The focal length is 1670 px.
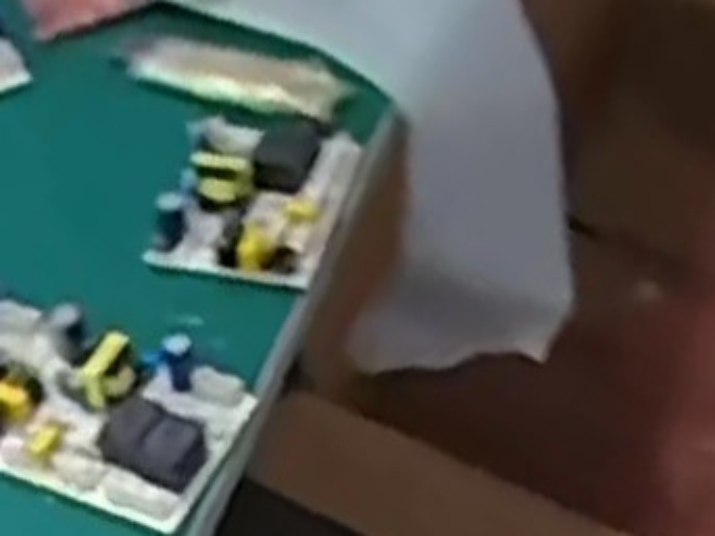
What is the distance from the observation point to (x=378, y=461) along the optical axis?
1.31 m

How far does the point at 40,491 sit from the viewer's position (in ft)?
1.80

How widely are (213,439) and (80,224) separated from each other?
0.13 m

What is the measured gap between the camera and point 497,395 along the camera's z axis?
1.57 metres

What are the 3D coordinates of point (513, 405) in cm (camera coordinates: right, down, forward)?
(14.5, 12.8, 155.8)

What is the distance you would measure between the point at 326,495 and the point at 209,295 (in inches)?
24.66

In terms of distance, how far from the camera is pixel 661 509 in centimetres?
158.2

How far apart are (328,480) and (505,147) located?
1.474 ft

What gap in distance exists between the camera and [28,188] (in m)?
0.68

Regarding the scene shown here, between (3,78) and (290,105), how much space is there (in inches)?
5.20

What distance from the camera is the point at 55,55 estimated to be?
74.2 cm

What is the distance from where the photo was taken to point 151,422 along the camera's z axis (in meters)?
0.56

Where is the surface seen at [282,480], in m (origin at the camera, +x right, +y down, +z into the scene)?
(-0.056, 0.159, 1.246)

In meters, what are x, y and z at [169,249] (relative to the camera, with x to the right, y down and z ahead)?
(-0.071, -0.007, 0.629)

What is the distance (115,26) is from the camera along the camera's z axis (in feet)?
2.50

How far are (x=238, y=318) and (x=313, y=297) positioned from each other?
3.3cm

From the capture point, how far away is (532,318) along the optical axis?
3.093 feet

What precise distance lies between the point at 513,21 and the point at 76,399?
337mm
